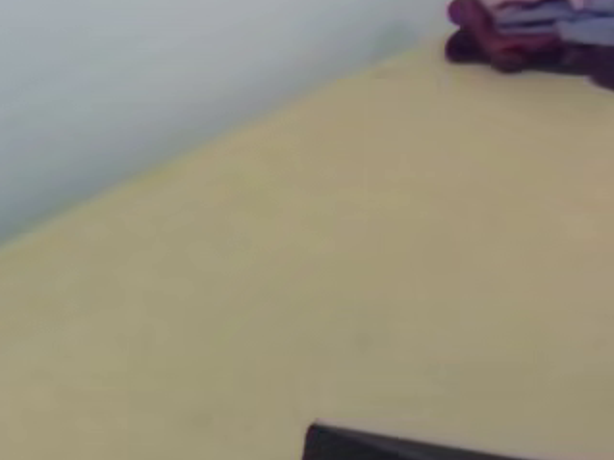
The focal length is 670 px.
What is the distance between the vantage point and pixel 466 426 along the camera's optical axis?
282 millimetres

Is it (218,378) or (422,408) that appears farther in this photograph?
(218,378)

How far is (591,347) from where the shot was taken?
1.026 feet

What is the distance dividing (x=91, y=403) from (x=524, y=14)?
23.22 inches

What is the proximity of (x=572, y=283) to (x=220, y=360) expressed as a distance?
0.20 m

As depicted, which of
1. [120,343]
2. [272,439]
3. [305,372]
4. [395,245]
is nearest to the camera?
[272,439]

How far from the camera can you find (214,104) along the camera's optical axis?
28.20 inches

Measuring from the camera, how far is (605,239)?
0.39 m

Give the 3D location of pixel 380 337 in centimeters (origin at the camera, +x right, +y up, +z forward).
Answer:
(4.0, -5.5, 34.7)

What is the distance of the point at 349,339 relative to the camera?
13.77 inches

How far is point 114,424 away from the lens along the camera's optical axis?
0.31 m

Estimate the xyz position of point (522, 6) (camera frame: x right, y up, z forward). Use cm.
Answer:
(24.6, 23.6, 67.0)

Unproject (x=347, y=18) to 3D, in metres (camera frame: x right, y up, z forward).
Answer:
(0.064, 0.276, 0.852)

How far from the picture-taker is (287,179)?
54.2 centimetres

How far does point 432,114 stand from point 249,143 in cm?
18.0

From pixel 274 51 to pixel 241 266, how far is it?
0.41m

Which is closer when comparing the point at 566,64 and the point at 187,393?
the point at 187,393

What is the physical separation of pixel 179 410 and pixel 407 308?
0.446 feet

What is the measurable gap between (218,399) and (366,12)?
687 mm

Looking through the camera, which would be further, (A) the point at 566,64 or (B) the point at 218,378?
(A) the point at 566,64

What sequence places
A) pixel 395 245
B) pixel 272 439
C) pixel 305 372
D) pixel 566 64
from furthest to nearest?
pixel 566 64 > pixel 395 245 > pixel 305 372 > pixel 272 439

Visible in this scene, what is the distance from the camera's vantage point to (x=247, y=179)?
0.56 m

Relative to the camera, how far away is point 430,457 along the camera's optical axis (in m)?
0.08
